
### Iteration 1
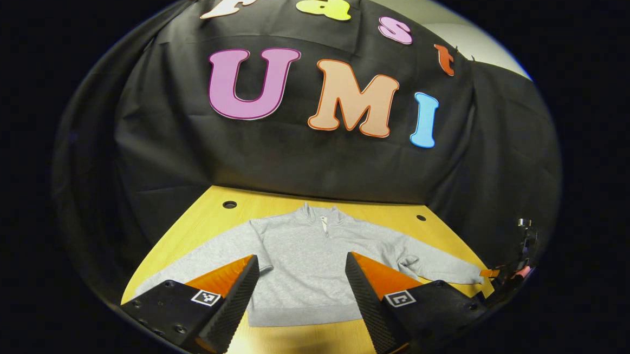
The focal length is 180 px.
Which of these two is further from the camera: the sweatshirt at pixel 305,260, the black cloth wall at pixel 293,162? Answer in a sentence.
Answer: The black cloth wall is the farther one.
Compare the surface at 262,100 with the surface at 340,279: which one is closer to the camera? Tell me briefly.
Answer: The surface at 340,279.

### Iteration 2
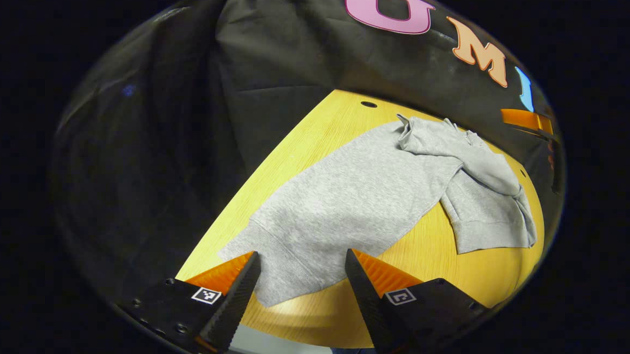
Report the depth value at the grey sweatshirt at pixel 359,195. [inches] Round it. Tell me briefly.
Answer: Somewhere near 8 inches.
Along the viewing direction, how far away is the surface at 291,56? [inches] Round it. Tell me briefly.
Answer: Estimated at 17 inches.
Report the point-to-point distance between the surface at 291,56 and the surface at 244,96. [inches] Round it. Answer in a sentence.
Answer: That's roughly 9 inches.
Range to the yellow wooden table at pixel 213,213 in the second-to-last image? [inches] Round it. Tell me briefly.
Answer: Roughly 19 inches.
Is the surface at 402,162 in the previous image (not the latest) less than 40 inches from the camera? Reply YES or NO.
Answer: YES.
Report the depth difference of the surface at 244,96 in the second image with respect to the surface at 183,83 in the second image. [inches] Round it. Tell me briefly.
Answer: By about 9 inches.
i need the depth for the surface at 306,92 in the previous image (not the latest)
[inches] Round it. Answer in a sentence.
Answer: It's roughly 19 inches from the lens.
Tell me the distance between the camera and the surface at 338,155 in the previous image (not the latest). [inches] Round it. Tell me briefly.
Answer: 24 inches, roughly.
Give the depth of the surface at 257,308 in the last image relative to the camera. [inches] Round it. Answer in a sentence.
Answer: That's 4 inches.
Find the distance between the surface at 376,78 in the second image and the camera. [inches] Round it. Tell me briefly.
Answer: Approximately 19 inches.
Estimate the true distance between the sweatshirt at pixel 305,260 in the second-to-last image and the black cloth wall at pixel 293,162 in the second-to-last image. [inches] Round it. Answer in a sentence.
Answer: They're about 15 inches apart.
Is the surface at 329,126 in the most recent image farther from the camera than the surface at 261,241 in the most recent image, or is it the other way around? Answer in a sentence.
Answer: It would be the surface at 329,126 in the most recent image.
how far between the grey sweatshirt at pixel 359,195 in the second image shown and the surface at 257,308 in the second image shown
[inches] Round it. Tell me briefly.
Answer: Around 7 inches, point to point.
